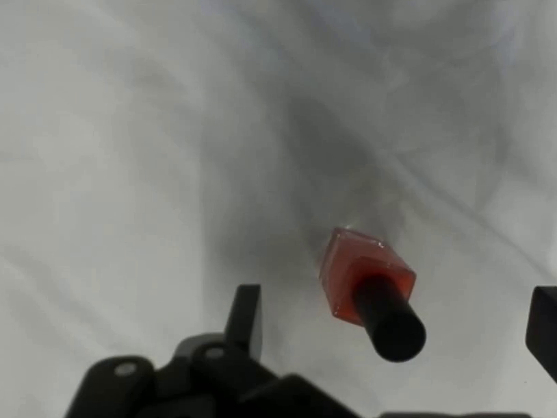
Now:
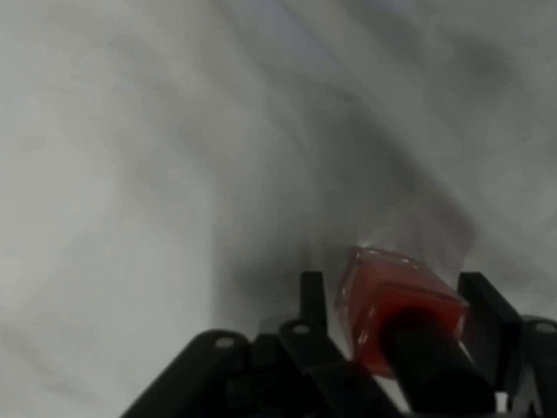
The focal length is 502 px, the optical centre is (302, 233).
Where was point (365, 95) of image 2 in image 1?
[337, 108]
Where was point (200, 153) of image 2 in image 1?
[214, 158]
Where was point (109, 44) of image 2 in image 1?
[139, 79]
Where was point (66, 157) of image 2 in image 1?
[110, 167]
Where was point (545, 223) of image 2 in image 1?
[479, 198]
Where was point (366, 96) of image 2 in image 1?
[338, 109]
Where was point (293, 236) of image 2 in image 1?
[288, 218]
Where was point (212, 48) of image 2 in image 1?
[219, 78]
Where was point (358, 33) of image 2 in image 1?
[330, 61]
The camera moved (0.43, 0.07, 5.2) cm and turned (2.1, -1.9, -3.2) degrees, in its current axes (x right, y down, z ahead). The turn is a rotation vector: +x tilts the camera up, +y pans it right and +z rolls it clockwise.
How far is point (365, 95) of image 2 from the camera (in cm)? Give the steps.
Same point in image 1: (337, 108)
Lens distortion: small
Without the rotation = (337, 108) rotated by (-2.1, 1.9, 3.2) degrees = (360, 130)
Parallax in y = 130 − 95 = 35 px
Pixels from centre = 130 − 233 = -103 px
Depth = (focal length × move down − pixels from centre × move ahead) / parallax = (502 × 0.07 − (-103) × 5.2) / 35 = (35.14 − (-535.6)) / 35 = 570.74 / 35 = 16.3 cm
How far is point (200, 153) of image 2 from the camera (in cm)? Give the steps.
Same point in image 1: (214, 158)
Lens distortion: small
Without the rotation = (214, 158) rotated by (-2.1, 1.9, 3.2) degrees = (235, 173)
Parallax in x = 235 − 200 = 35 px
Pixels from centre = 235 − 302 = -67 px
Depth = (focal length × move right − pixels from centre × move ahead) / parallax = (502 × 0.43 − (-67) × 5.2) / 35 = (215.86 − (-348.4)) / 35 = 564.26 / 35 = 16.1 cm
